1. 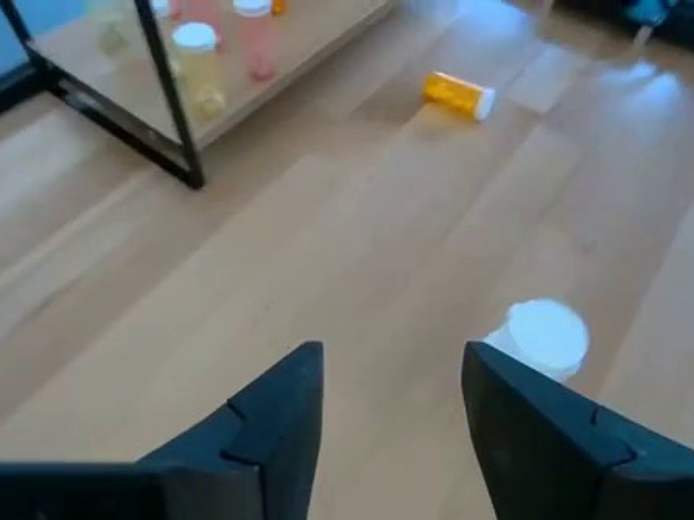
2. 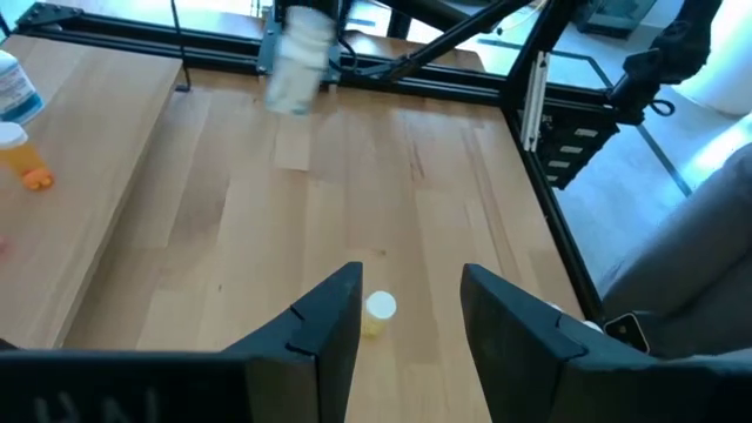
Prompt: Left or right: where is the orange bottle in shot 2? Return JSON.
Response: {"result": "left"}

